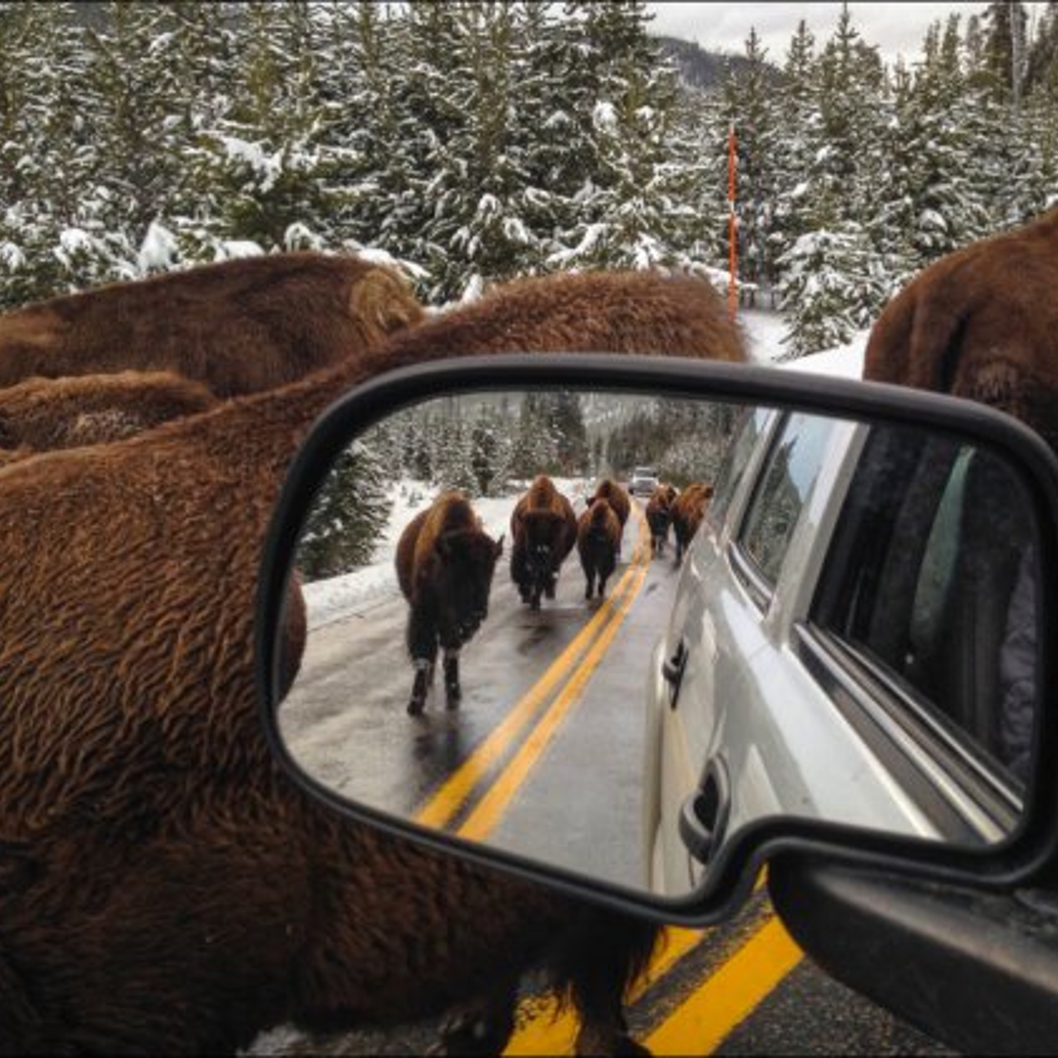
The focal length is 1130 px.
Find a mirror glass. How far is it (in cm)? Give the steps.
Position in the image: (662, 632)
Edges: (285, 616), (1039, 639)
Apparent span = sqrt((1039 - 285)^2 + (639 - 616)^2) = 754 px
Real span ≈ 23.1 cm
Distance from the camera = focal length * real span / apparent span = 1130 * 23.1 / 754 = 34.6 cm
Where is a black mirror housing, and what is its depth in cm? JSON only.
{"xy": [755, 838], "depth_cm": 31.1}
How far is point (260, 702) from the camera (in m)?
0.387
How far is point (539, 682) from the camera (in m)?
0.346
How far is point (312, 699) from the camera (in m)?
0.376
